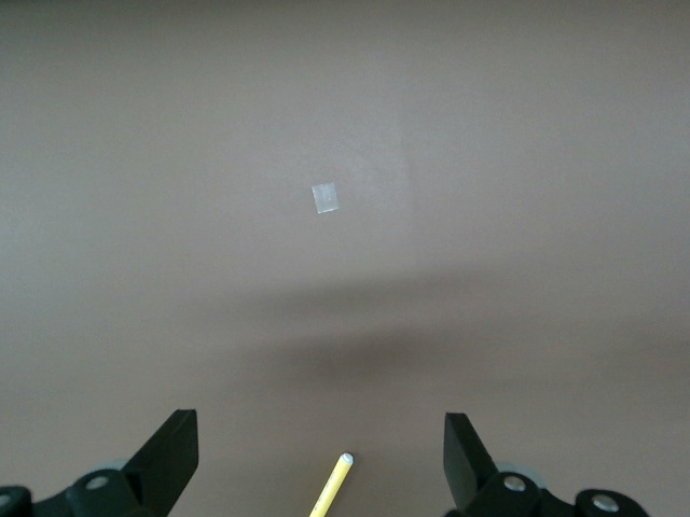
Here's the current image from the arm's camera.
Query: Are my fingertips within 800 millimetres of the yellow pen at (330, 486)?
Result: yes
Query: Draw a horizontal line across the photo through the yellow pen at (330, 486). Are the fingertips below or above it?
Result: above
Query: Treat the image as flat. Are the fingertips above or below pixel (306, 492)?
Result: above
